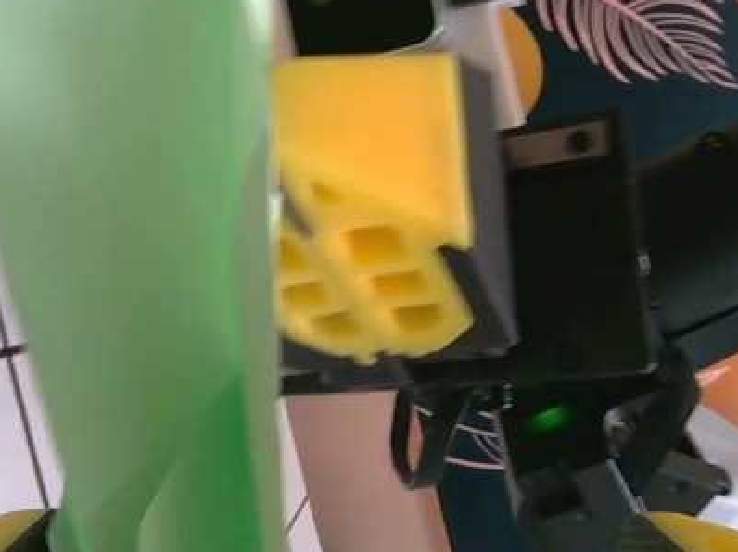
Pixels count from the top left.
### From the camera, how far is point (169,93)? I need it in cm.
It's 6.9 cm away.

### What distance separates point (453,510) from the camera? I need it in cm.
Looks like 76.3 cm.

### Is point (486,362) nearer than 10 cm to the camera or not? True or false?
false

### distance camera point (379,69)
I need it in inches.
It's about 4.7 in away.

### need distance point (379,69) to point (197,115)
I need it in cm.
~5.5 cm

